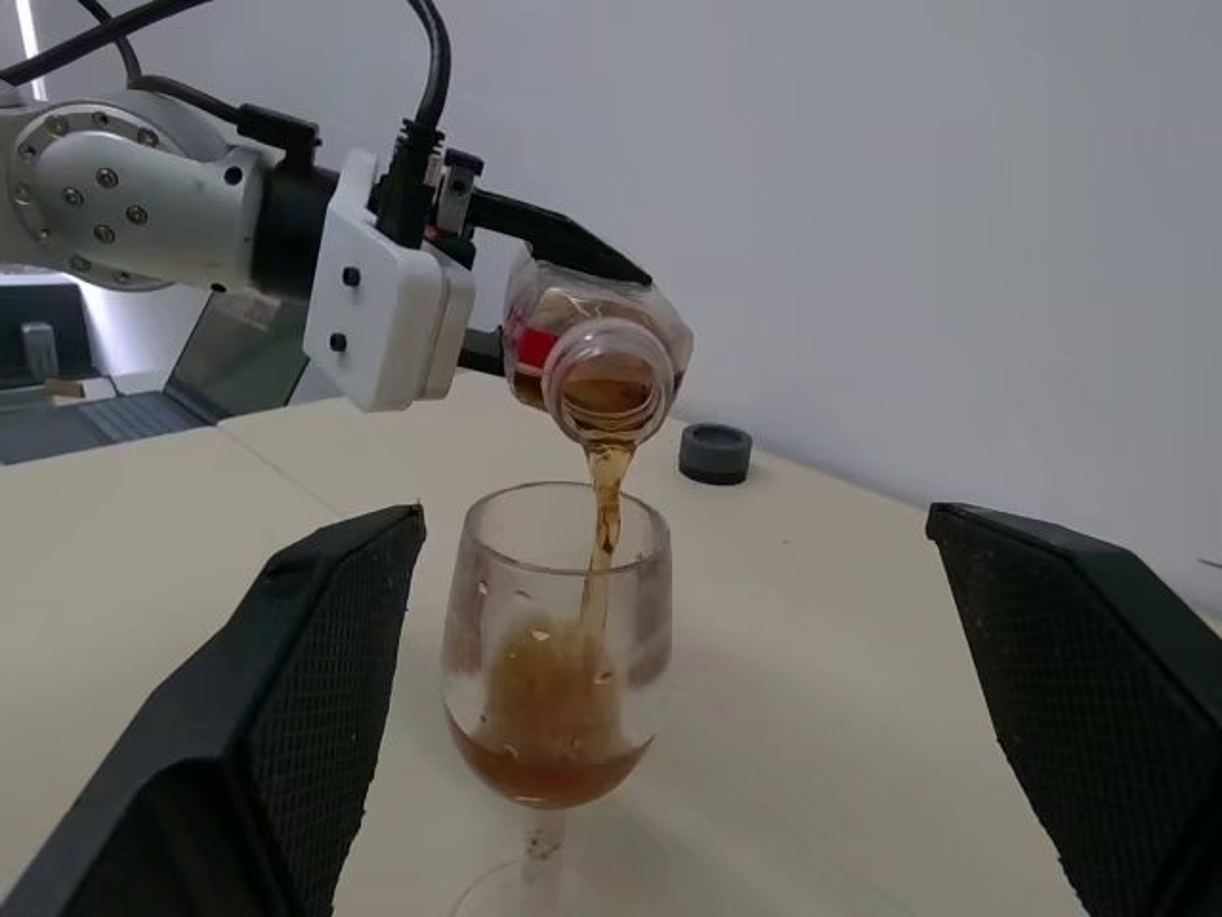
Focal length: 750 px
Looking at the picture, what's the actual width of the bottle (centimeters)?
5.2

Looking at the picture, what's the actual width of the cap (centimeters)?
5.9

What's the camera depth reading for the cap (centimeters)?
62.0

